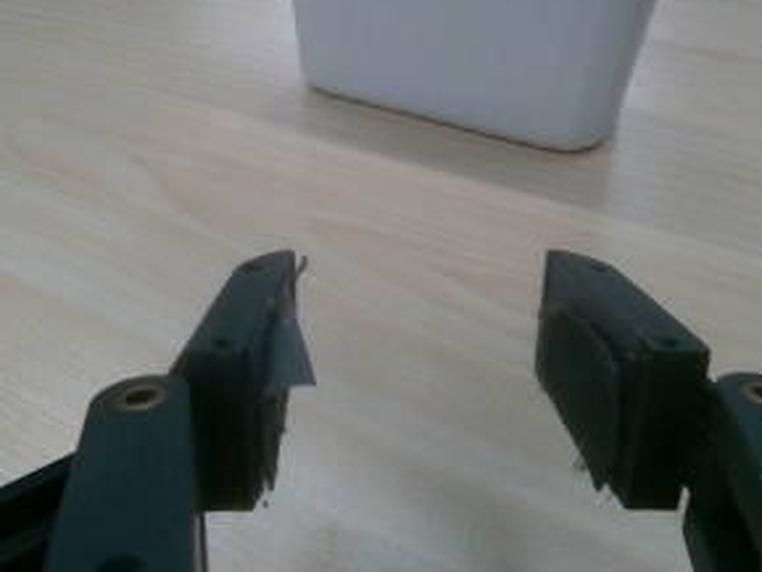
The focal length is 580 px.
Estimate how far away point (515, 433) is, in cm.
14.2
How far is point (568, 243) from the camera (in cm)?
19.1
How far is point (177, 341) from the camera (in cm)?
16.6
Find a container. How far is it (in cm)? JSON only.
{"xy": [475, 35], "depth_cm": 21.4}
